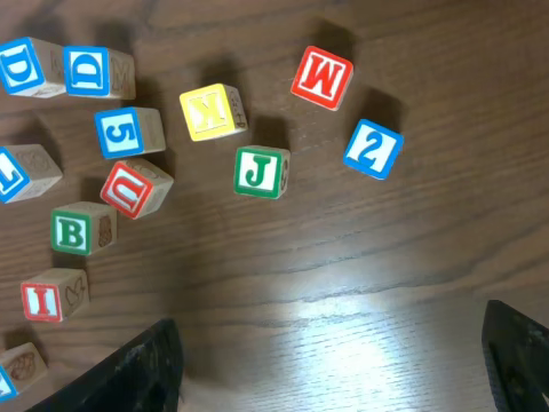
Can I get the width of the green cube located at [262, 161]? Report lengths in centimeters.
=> 3.3cm
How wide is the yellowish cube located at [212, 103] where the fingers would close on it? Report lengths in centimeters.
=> 3.8cm
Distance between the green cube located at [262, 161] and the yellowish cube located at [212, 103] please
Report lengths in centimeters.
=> 4.8cm
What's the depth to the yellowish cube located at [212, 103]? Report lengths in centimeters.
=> 23.2cm
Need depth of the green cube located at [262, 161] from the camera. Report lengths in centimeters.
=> 23.7cm
